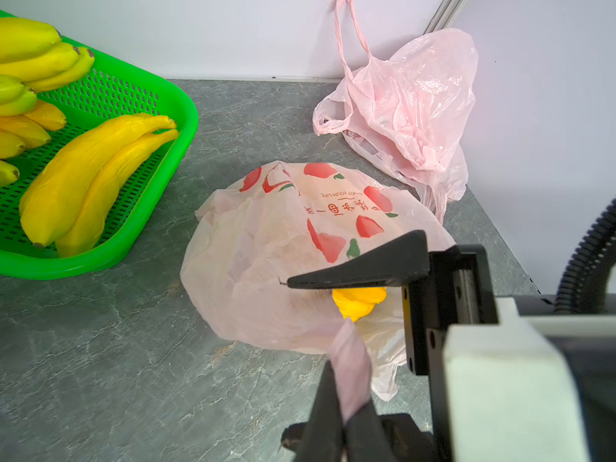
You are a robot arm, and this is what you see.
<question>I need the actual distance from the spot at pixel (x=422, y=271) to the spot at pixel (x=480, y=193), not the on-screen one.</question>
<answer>72.8 centimetres</answer>
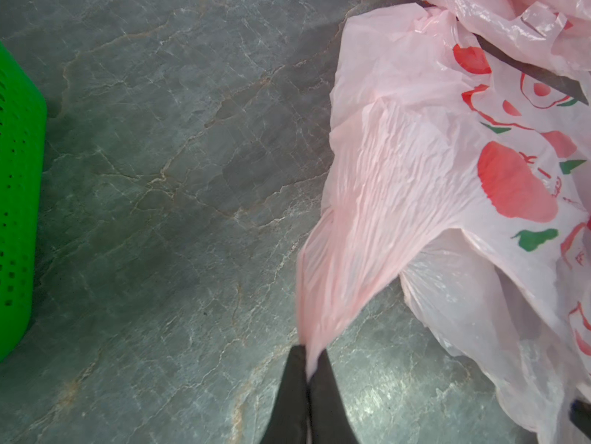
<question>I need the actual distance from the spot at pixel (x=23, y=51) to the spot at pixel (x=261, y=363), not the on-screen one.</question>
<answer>30.9 centimetres</answer>
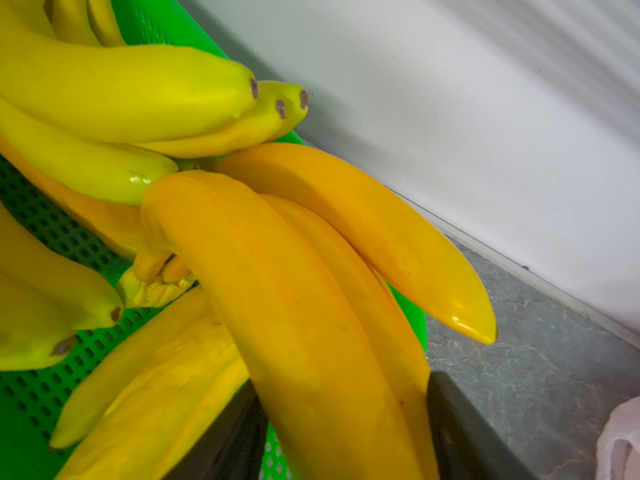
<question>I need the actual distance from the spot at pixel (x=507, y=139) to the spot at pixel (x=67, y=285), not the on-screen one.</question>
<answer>32.9 centimetres</answer>
